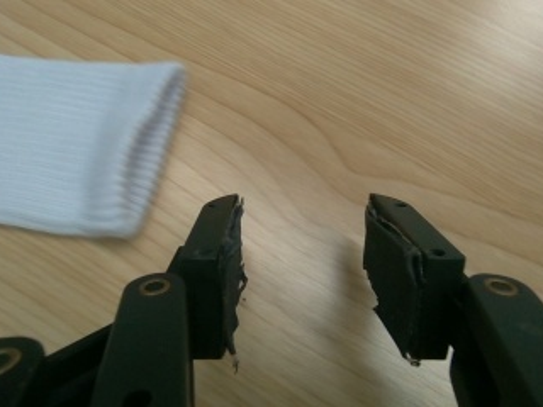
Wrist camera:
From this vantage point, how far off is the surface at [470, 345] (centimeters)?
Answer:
6.6 centimeters
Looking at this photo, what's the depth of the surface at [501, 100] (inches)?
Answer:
5.7 inches
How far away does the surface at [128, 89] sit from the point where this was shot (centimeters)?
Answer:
13.7 centimeters
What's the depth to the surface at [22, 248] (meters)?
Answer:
0.123 meters
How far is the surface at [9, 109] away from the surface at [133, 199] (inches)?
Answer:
2.7 inches
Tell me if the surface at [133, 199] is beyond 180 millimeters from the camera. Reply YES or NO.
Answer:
NO
